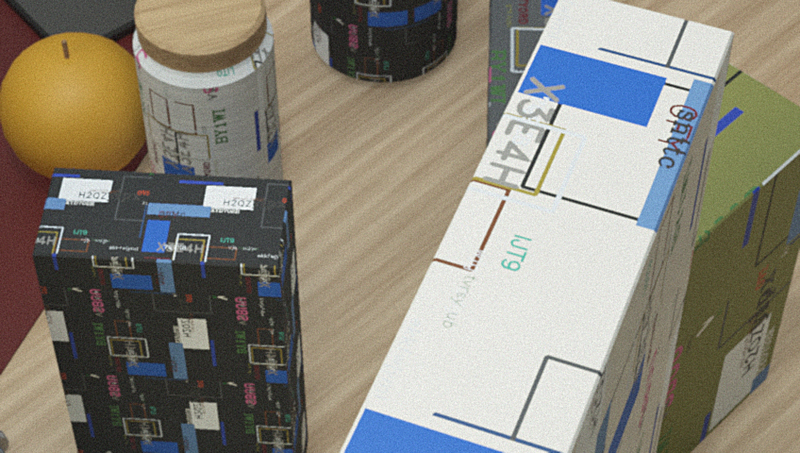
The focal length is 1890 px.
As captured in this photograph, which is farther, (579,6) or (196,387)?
(196,387)

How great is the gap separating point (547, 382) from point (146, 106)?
42.5cm

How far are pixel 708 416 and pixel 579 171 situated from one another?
0.320m

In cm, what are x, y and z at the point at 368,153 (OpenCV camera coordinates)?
(-1.6, -3.6, 94.3)

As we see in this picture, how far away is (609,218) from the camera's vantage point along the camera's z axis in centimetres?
51.2

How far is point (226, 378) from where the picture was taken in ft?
2.385

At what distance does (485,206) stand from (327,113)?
452 mm

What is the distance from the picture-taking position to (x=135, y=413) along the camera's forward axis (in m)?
0.749

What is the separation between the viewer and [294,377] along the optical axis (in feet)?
2.472

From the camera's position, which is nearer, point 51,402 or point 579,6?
point 579,6

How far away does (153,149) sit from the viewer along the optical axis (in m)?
0.884

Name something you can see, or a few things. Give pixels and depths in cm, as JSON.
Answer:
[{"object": "jar", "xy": [208, 87], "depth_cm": 83.2}]

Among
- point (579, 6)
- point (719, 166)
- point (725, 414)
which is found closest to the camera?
point (579, 6)

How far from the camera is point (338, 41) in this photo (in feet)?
3.130

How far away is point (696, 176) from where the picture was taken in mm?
573

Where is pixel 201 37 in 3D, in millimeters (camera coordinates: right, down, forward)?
(-87, -83, 824)

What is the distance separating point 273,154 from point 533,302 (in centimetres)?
41.4

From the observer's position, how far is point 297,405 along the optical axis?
77.2cm
